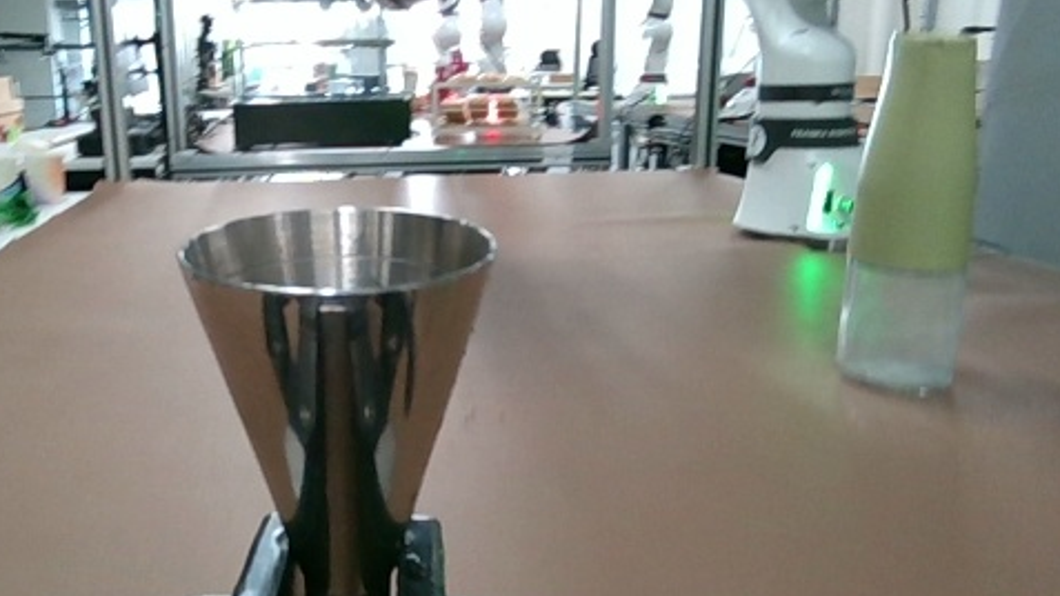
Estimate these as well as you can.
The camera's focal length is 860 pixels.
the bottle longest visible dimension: 9.1 inches
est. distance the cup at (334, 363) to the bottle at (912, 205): 21.6 inches
